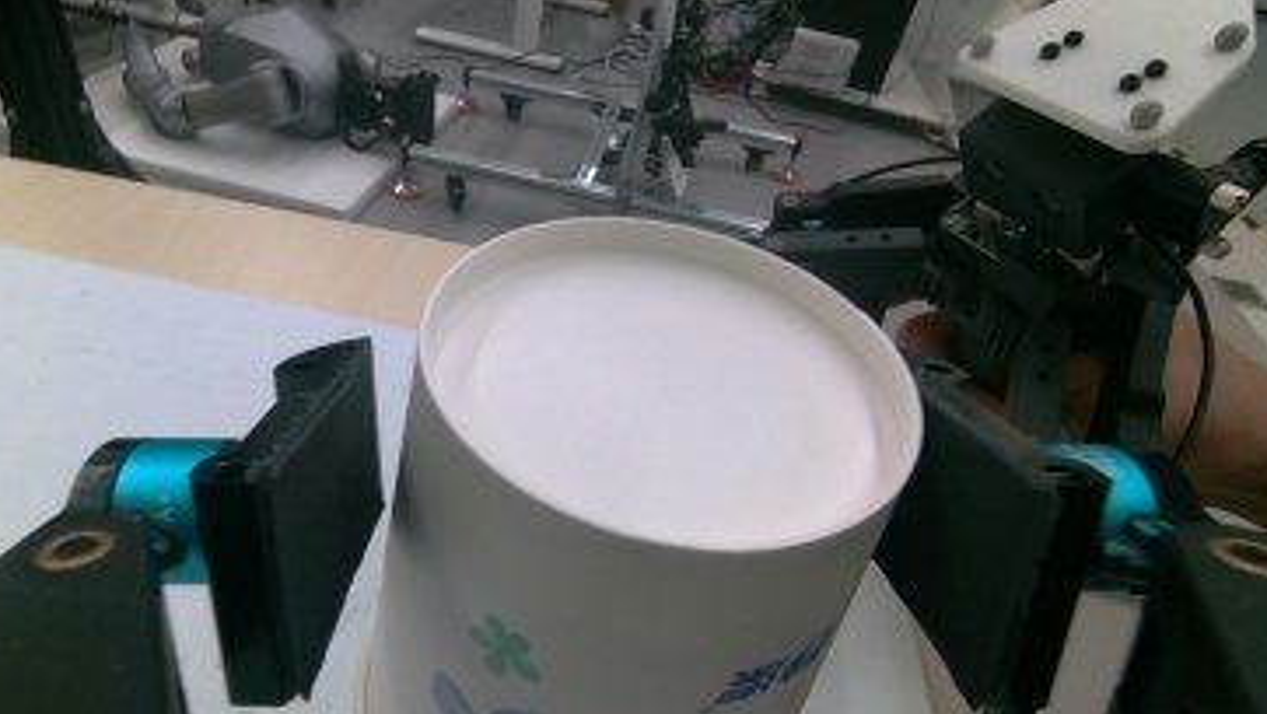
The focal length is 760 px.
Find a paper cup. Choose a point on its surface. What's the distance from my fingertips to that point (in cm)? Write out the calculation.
Where the fingertips would meet: at (612, 426), depth: about 11.2 cm
Paper cup: at (663, 428), depth: about 8.1 cm
Ahead = object depth - fingertip depth = 8.1 - 11.2 = -3.1 cm
Right of the fingertips: about 0.2 cm
Down from the fingertips: about -0.2 cm
Straight-line distance = sqrt(ahead^2 + right^2 + down^2) = sqrt((-3.1)^2 + 0.2^2 + (-0.2)^2) = 3.1 cm
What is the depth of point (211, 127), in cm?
168.2
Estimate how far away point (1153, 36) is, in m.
0.172
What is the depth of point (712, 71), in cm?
262.0
